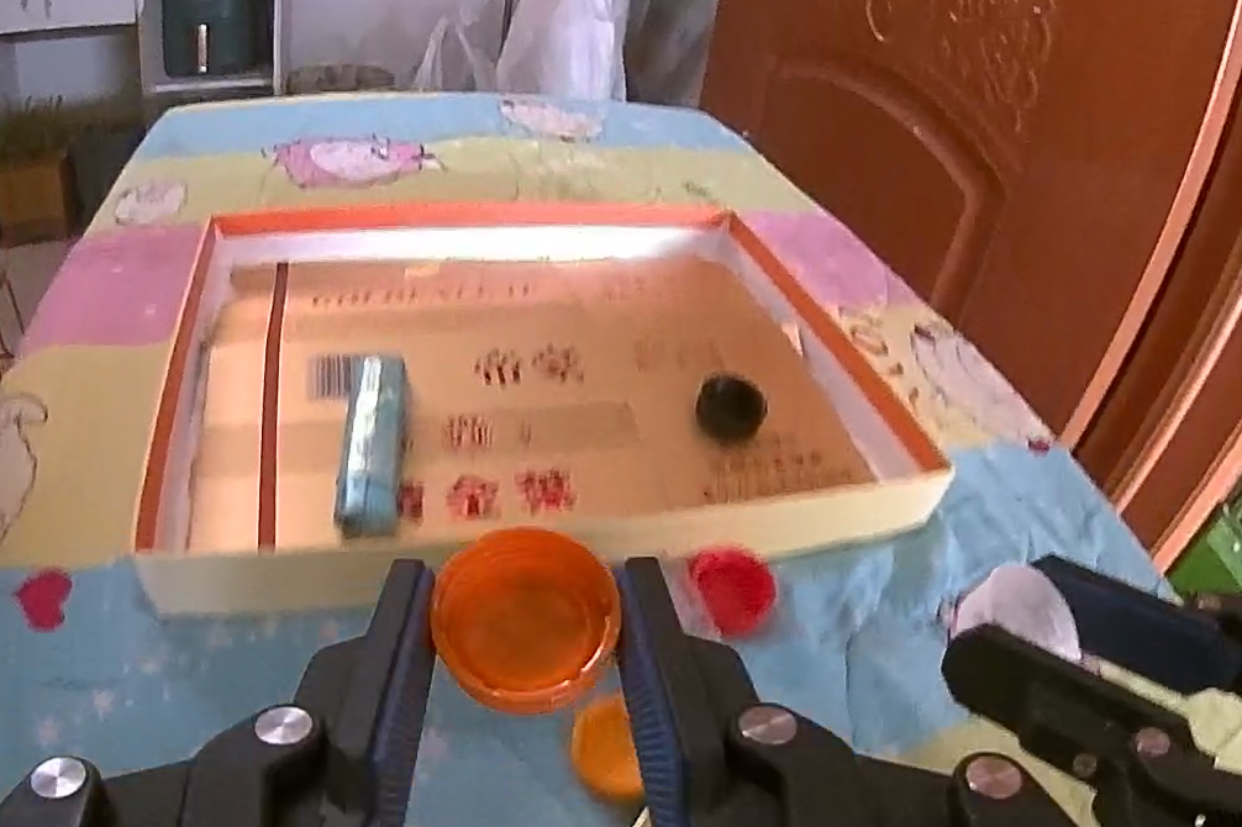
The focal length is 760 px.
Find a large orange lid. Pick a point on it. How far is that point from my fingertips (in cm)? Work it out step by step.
Where the fingertips would meet: pixel (527, 582), depth ≈ 13.1 cm
Large orange lid: pixel (522, 633), depth ≈ 11.6 cm
Ahead = object depth − fingertip depth = 11.6 − 13.1 = -1.5 cm
Right of the fingertips ≈ -0.1 cm
Down from the fingertips ≈ 0.5 cm
Straight-line distance = √(ahead² + right² + down²) = √((-1.5)² + (-0.1)² + 0.5²) = 1.6 cm
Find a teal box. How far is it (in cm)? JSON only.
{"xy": [372, 446], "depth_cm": 27.2}
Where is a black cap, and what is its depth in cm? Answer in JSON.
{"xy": [730, 406], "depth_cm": 31.3}
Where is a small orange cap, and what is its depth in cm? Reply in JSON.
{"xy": [605, 743], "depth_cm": 19.6}
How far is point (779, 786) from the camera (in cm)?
7.0
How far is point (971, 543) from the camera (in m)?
0.282
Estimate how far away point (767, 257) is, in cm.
40.1
